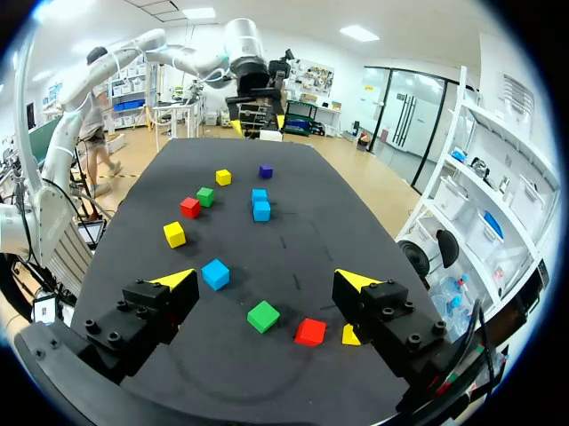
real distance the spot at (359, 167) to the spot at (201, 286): 11ft
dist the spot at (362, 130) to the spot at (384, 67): 6ft
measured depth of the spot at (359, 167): 10ft
